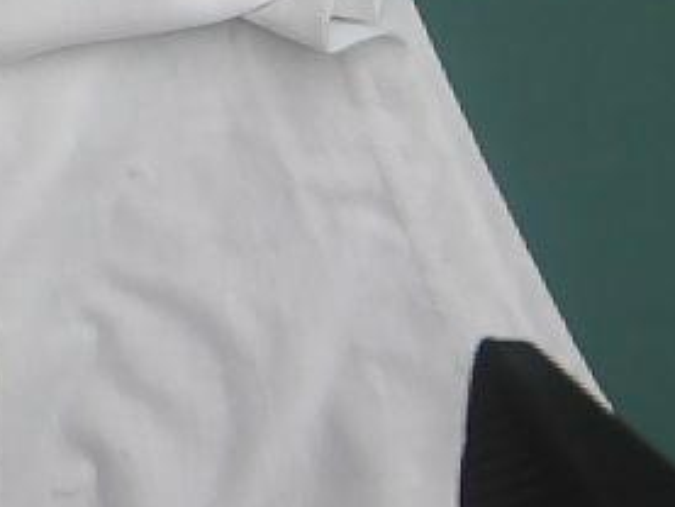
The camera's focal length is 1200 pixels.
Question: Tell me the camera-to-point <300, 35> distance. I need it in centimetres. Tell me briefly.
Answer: Estimated at 34.5 centimeters.

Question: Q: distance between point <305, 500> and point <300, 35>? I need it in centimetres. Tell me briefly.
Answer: ~13.1 centimeters

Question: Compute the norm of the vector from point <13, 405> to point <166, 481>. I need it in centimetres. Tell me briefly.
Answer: That's roughly 4.8 centimeters.

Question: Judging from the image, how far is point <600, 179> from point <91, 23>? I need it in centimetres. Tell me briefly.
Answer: Roughly 15.1 centimeters in a straight line.

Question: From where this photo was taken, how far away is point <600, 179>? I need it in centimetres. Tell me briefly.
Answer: That's 35.1 centimeters.

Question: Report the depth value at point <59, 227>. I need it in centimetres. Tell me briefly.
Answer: That's 34.3 centimeters.

